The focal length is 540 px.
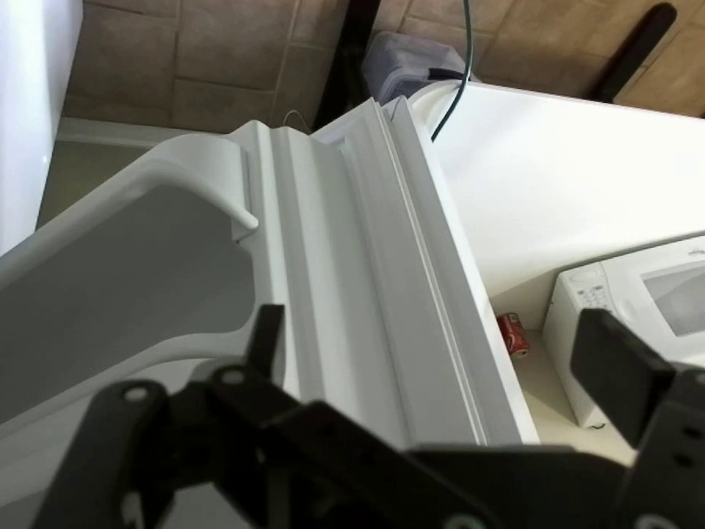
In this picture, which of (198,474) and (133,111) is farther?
(133,111)

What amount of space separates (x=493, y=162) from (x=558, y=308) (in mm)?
576

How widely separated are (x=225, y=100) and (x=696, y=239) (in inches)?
51.95

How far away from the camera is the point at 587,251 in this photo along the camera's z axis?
4.356 feet

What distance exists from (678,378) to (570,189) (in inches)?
42.78

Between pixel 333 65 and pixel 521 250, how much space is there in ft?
2.507

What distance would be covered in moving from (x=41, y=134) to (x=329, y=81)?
0.921m

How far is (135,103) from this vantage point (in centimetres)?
155.6

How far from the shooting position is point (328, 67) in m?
1.590

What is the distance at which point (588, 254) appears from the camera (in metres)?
1.341

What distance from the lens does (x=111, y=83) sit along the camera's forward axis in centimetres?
149.3

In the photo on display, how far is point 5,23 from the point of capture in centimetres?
62.6

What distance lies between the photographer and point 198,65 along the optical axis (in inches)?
59.26

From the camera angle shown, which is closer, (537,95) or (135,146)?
(537,95)

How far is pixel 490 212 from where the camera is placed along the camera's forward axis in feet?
3.735

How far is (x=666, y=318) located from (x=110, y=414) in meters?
1.393

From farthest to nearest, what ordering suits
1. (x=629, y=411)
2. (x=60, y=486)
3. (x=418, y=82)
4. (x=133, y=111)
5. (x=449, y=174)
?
(x=133, y=111) → (x=418, y=82) → (x=449, y=174) → (x=629, y=411) → (x=60, y=486)

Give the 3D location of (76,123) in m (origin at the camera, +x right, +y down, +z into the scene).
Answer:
(-0.817, -0.417, 1.561)

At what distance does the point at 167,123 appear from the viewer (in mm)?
1636

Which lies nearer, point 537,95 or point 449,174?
point 537,95

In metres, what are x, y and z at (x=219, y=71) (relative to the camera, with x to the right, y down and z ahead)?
(-0.384, -0.555, 1.535)

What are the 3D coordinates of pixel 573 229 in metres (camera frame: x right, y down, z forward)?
(0.496, -0.079, 1.244)

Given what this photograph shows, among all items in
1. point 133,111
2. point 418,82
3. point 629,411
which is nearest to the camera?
point 629,411
